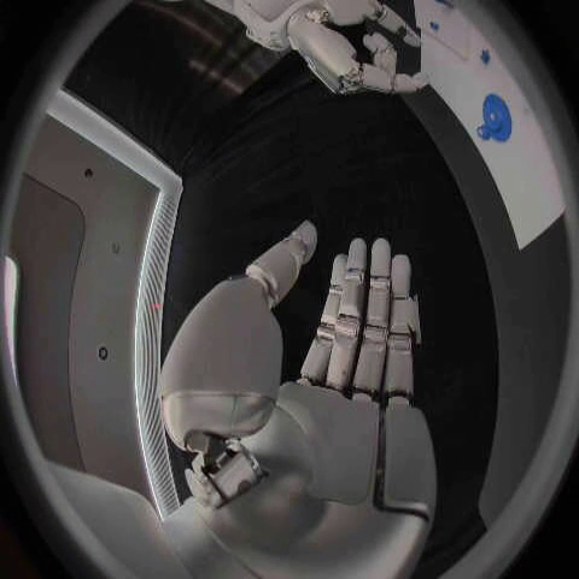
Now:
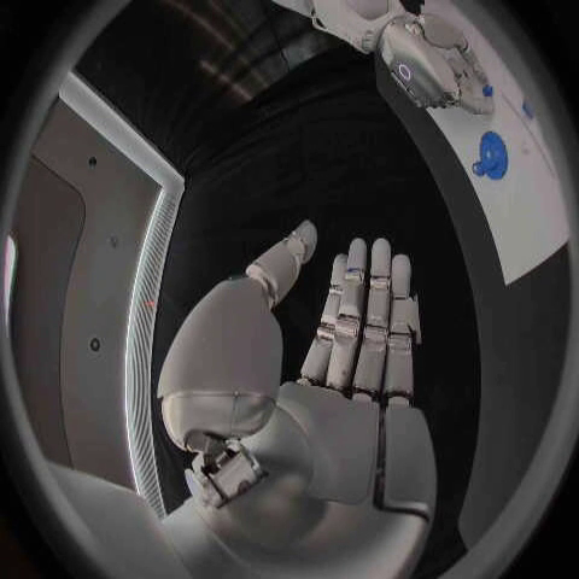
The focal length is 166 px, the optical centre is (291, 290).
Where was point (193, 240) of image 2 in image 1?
[195, 239]
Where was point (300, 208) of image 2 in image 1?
[301, 195]
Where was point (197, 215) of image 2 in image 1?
[197, 213]
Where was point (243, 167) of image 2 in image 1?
[240, 160]
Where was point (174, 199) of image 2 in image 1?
[173, 200]
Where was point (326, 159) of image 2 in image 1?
[324, 145]
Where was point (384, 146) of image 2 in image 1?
[382, 127]
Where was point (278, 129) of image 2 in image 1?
[273, 119]
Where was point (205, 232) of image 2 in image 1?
[206, 229]
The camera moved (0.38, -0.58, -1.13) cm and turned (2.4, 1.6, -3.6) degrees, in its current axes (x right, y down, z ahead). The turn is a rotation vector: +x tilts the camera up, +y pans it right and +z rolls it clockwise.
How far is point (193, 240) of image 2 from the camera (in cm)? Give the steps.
In image 1: (195, 239)
Lens distortion: too large to triangulate
Depth by eye ~ 104.7 cm
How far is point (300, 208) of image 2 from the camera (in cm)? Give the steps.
In image 1: (301, 195)
Lens distortion: too large to triangulate
Depth by eye ~ 73.8 cm
